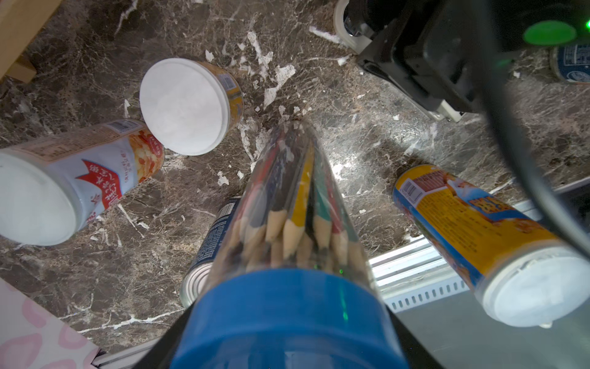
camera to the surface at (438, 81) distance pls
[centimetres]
The surface at (438, 81) lies at roughly 11.4 centimetres from the camera.
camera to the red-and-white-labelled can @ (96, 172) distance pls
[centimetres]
The red-and-white-labelled can @ (96, 172) lies at roughly 15.7 centimetres from the camera.
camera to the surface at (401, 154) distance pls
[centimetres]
The surface at (401, 154) lies at roughly 24.7 centimetres from the camera.
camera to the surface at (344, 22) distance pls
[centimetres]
The surface at (344, 22) lies at roughly 18.9 centimetres from the camera.
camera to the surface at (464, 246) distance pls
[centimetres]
The surface at (464, 246) lies at roughly 16.0 centimetres from the camera.
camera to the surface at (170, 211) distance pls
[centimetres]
The surface at (170, 211) lies at roughly 28.0 centimetres from the camera.
